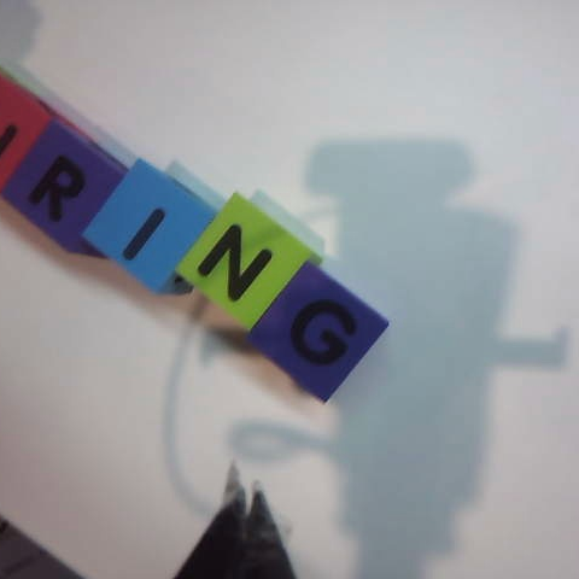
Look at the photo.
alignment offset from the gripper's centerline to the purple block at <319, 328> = 1.6 cm to the right, then 7.1 cm down
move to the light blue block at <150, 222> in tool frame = 6.9 cm to the left, then 3.4 cm down, then 18.7 cm forward
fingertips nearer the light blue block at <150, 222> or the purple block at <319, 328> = The purple block
